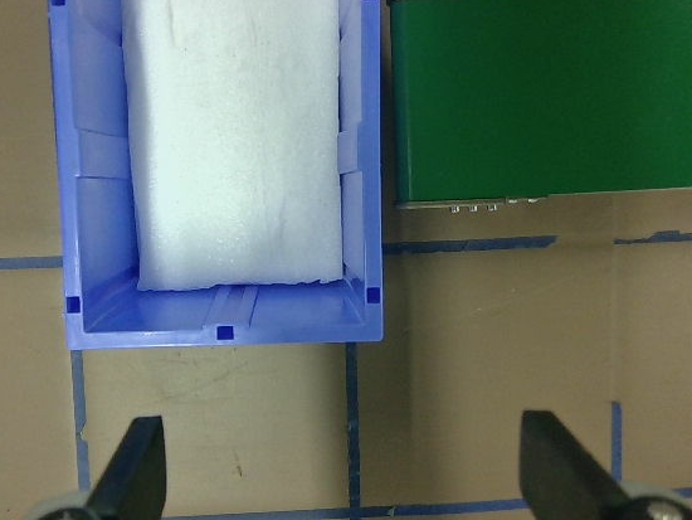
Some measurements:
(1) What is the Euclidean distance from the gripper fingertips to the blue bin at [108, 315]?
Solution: 283 mm
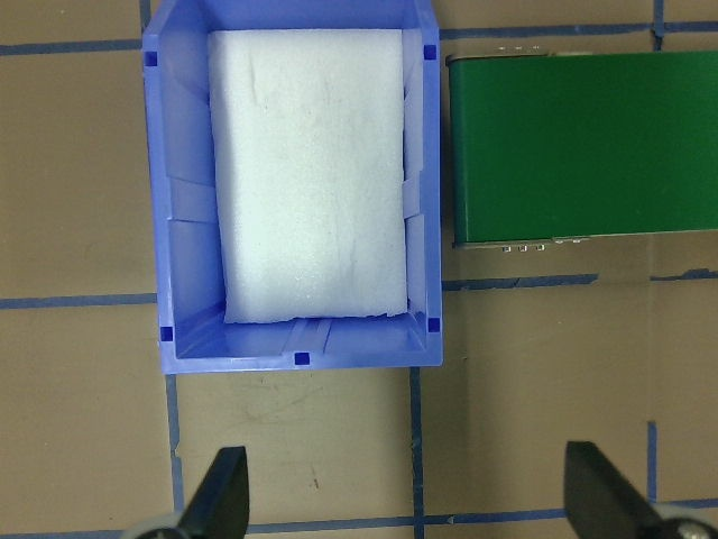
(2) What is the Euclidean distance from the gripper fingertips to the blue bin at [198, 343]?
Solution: 284 mm
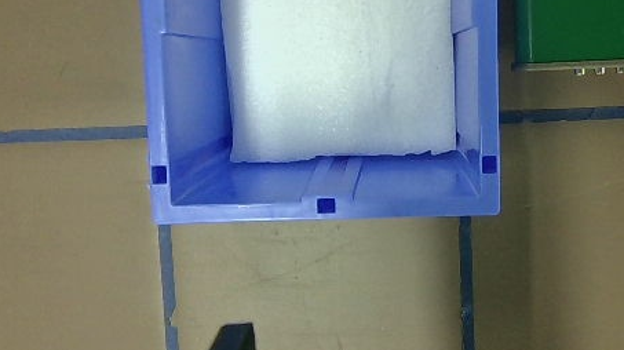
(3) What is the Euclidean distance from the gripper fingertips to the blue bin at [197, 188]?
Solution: 279 mm
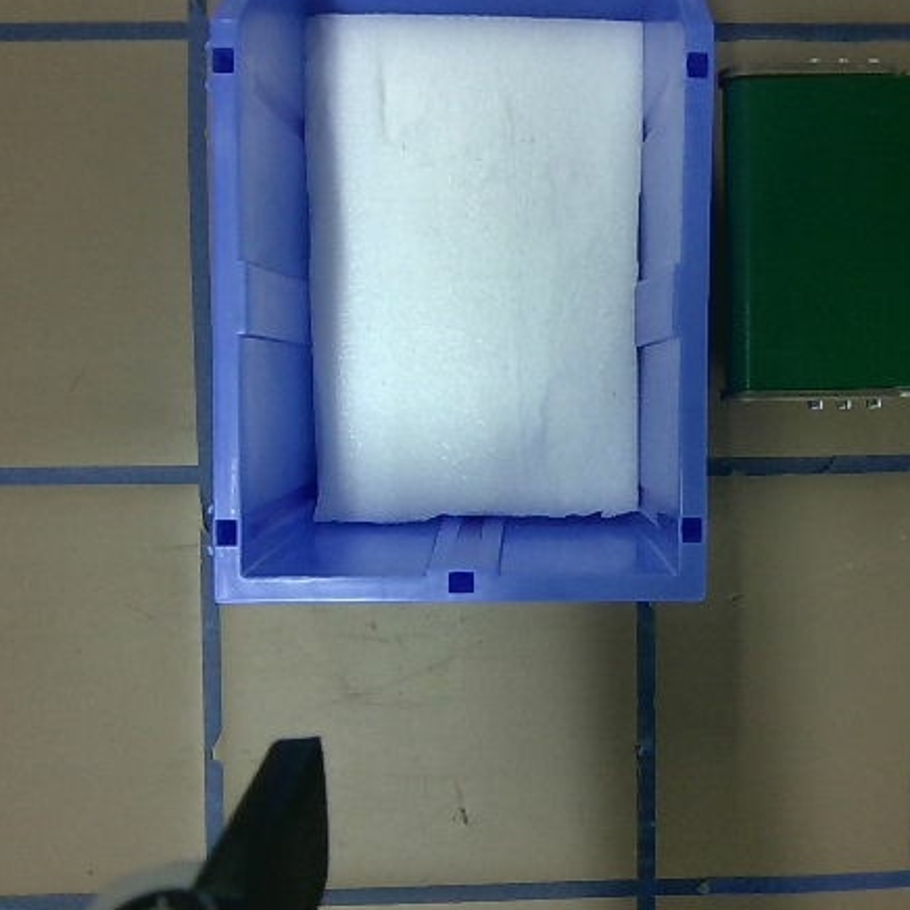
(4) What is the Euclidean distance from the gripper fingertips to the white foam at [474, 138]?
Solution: 392 mm
